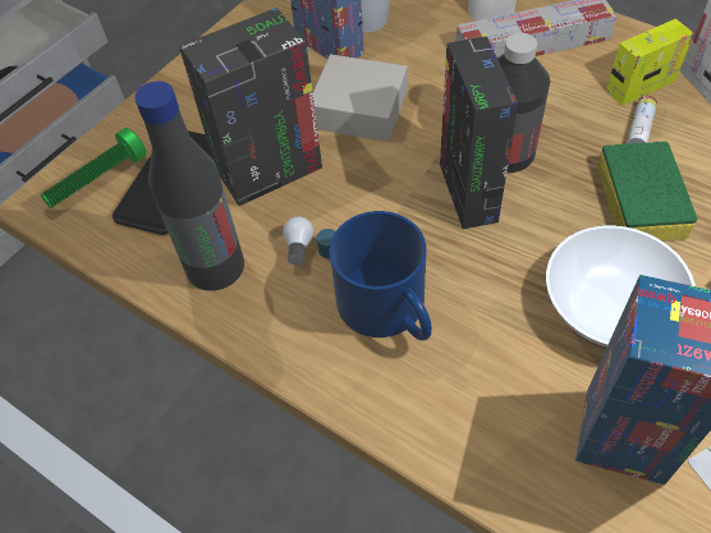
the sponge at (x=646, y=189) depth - 765 millimeters
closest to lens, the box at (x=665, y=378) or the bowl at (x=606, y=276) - the box
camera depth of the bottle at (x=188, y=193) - 646 millimeters
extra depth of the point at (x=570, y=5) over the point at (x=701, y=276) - 188 millimeters
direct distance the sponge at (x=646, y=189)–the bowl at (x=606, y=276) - 102 millimeters
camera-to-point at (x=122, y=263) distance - 787 millimeters
